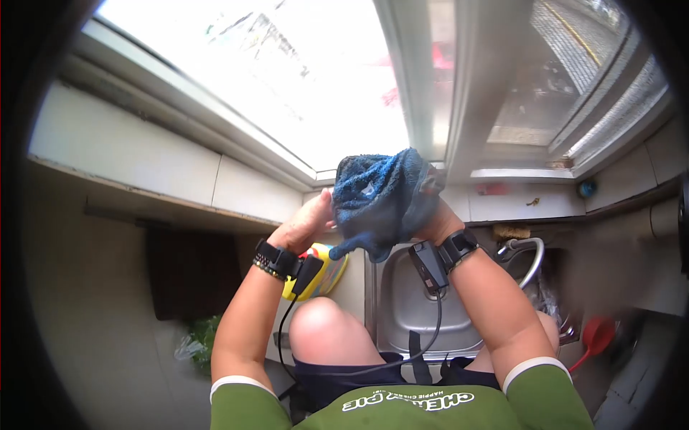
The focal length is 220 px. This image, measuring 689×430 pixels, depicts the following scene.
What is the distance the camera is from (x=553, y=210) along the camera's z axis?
428 mm

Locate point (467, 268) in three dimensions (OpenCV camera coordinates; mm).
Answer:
(143, 59, 263)

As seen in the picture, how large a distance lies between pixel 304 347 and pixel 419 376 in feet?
0.712

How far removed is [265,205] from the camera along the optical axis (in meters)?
0.488

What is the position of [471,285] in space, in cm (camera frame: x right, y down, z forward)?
(14.7, 8.1, 25.6)

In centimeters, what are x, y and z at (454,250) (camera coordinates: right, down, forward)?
(12.7, 3.6, 27.6)

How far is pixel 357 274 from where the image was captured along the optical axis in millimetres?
646

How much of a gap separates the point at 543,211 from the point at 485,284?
399 millimetres

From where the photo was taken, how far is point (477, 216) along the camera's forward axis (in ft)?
1.603

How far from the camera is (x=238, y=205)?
16.86 inches

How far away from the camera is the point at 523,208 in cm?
45.0

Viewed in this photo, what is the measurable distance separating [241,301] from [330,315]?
0.139 meters

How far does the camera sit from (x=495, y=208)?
1.554 feet

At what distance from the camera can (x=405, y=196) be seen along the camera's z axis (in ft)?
0.940

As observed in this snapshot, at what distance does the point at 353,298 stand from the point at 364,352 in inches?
11.93

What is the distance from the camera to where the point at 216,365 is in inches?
8.32
